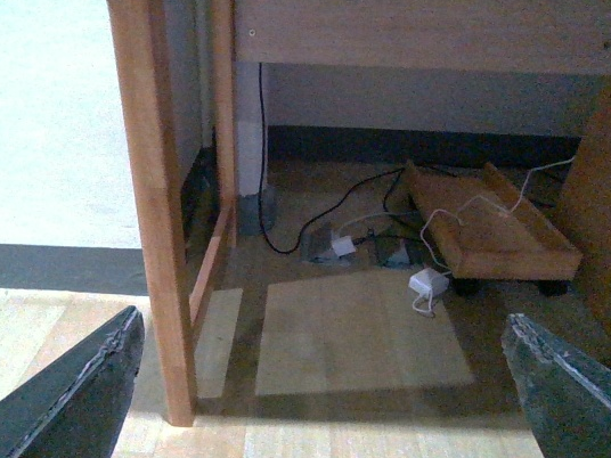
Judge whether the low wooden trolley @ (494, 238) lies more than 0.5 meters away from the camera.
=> Yes
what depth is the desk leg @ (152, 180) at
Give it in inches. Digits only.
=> 17.1
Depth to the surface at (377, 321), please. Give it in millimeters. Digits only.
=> 874
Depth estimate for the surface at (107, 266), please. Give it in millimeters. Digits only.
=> 822
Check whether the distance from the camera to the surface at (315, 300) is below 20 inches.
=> No
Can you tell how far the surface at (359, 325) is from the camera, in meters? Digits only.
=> 0.865
